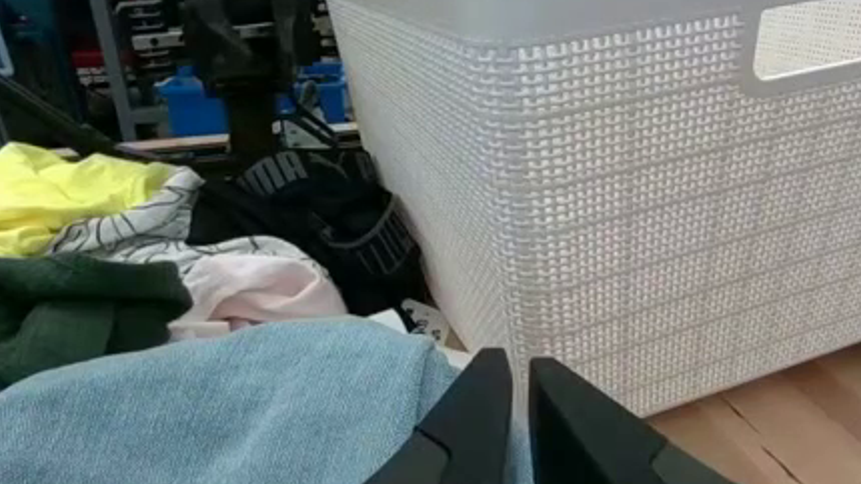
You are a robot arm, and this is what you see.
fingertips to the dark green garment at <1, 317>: 0.287 m
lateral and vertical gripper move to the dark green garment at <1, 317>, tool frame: left: 0.221 m and down: 0.067 m
